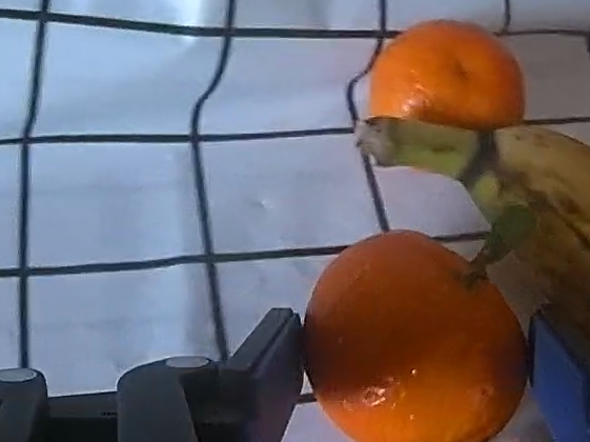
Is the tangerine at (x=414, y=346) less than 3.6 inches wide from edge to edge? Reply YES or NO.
YES
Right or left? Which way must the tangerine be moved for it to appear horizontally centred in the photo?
Left
